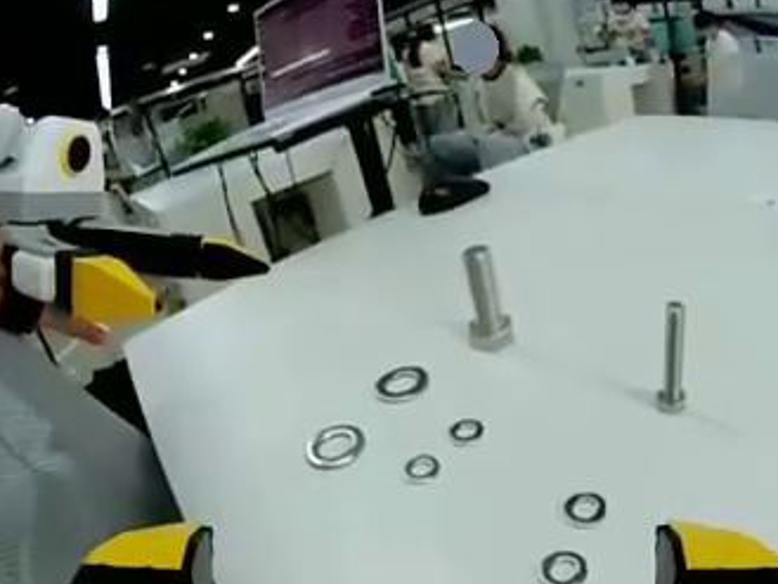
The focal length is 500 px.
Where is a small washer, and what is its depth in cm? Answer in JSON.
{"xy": [334, 448], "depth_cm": 27.7}
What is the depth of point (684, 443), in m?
0.209
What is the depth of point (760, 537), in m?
0.148
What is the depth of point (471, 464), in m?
0.241
